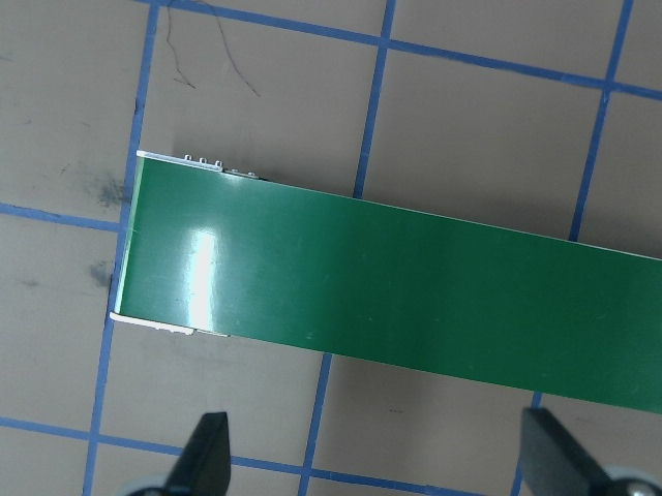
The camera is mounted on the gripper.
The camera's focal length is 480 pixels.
Which one is more in the foreground, the point at <99, 425> or the point at <386, 282>?
the point at <386, 282>
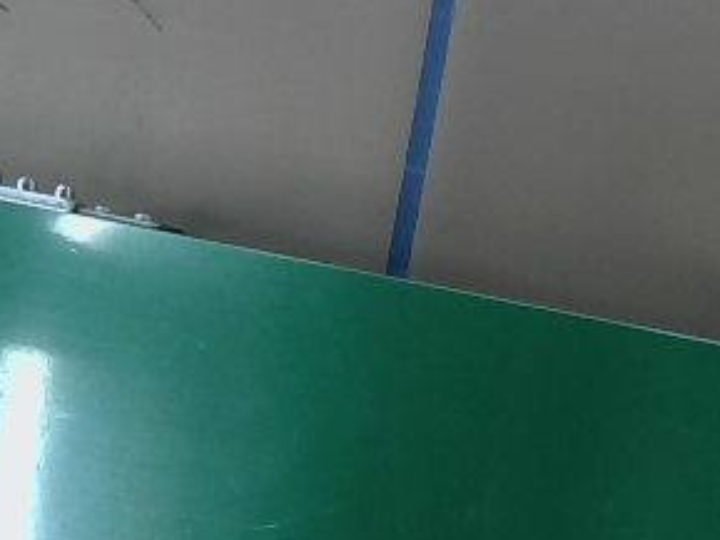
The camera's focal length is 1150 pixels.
Which one is more in the foreground, the point at <526, 289> or the point at <644, 374>?
the point at <644, 374>
